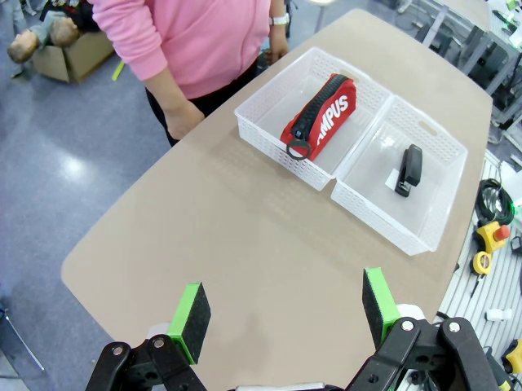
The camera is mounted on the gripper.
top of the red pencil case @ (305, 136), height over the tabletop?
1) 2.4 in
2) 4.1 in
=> 2
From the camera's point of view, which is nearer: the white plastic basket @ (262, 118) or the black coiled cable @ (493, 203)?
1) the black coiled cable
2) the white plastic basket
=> 2
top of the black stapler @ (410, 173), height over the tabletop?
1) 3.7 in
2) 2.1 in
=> 2
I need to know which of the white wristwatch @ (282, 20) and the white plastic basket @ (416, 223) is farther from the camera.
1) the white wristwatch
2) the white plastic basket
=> 1
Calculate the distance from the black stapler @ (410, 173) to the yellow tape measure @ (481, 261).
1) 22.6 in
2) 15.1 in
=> 2
